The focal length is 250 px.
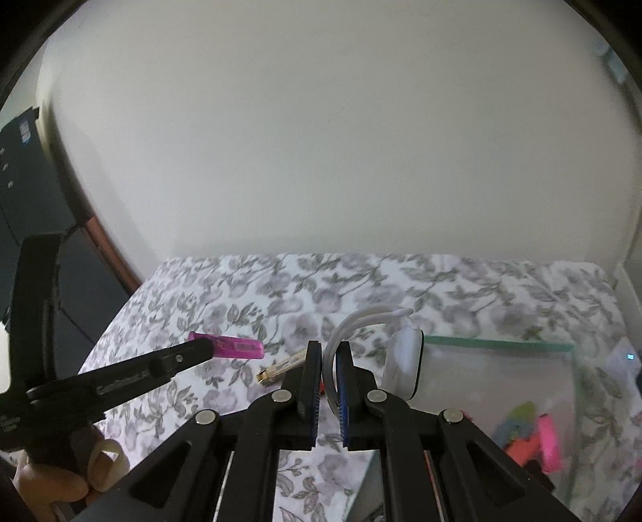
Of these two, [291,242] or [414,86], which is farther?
[291,242]

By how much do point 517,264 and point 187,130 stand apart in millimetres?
733

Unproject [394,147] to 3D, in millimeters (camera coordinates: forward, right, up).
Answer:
(332, 107, 210)

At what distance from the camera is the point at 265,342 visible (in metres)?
0.37

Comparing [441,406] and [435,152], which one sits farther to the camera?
[435,152]

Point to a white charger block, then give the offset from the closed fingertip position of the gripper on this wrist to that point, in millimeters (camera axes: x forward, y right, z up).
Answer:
[404,368], offset (-18, 37, -5)

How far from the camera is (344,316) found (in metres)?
0.36

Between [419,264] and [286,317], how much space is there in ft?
0.78

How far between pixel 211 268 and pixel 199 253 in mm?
174

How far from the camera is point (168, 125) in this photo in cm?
43.2

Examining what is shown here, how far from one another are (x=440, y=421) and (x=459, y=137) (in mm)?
372

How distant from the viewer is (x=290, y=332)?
0.37 meters

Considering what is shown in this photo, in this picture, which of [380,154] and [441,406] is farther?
[380,154]

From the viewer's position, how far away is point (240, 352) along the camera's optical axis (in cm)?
20.0

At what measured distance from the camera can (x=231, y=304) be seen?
0.47 metres

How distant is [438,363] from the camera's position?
0.26m

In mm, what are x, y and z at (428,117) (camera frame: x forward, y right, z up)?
(278, 150, 242)

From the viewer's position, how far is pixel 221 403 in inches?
12.12
